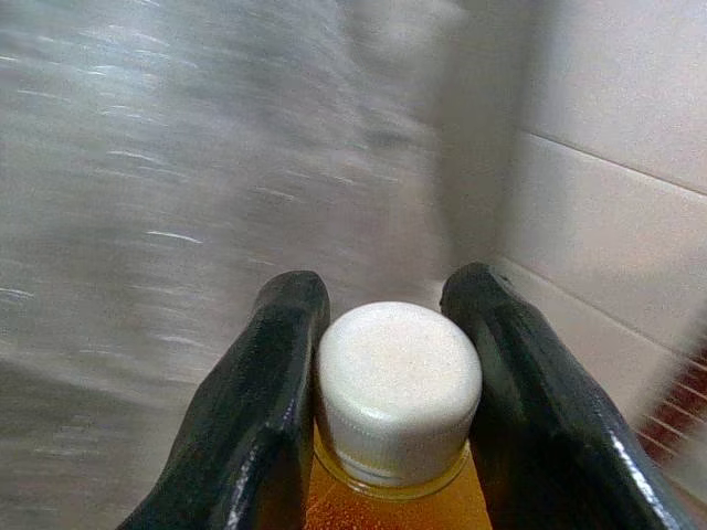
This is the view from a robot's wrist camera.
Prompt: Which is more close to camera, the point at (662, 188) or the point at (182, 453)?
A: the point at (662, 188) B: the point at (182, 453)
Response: B

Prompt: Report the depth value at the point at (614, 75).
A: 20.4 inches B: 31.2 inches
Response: A

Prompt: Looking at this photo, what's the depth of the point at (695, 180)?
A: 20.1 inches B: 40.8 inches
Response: A

